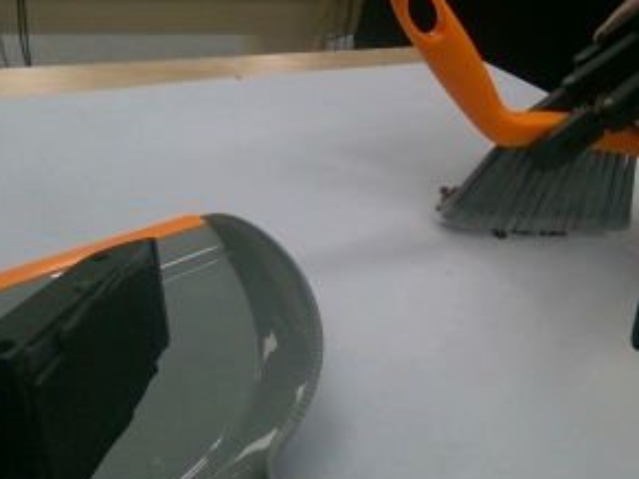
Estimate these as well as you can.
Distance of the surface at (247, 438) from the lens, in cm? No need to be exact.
17 cm

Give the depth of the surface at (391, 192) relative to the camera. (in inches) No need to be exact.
13 in

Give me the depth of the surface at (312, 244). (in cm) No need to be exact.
27 cm

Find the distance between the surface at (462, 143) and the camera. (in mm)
427 mm

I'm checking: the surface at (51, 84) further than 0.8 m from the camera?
no

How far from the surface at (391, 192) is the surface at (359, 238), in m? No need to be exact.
0.07 m

